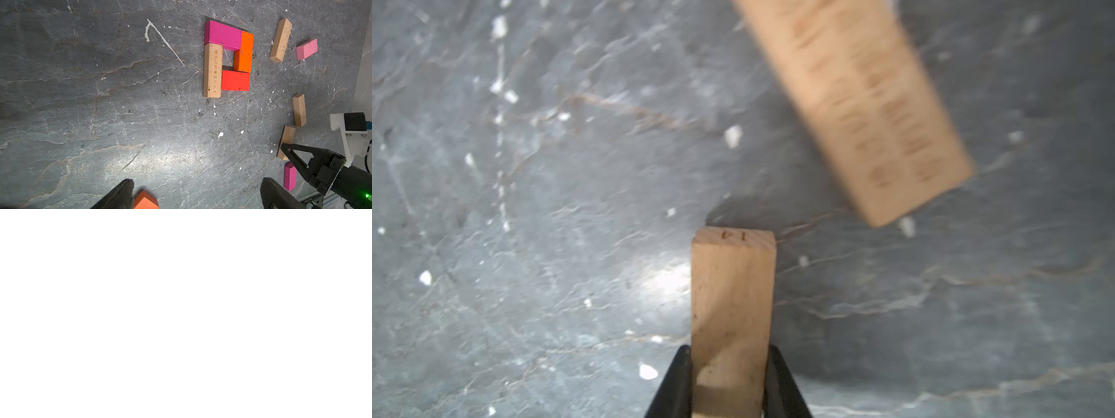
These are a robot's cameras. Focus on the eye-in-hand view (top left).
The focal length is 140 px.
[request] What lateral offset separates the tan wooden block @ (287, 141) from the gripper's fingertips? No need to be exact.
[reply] Right 21 centimeters
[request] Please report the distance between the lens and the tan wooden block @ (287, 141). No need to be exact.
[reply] 33 centimeters
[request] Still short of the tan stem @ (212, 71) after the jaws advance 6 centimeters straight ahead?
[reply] Yes
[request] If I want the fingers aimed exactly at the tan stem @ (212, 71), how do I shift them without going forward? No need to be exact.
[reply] Right 2 centimeters, then up 4 centimeters
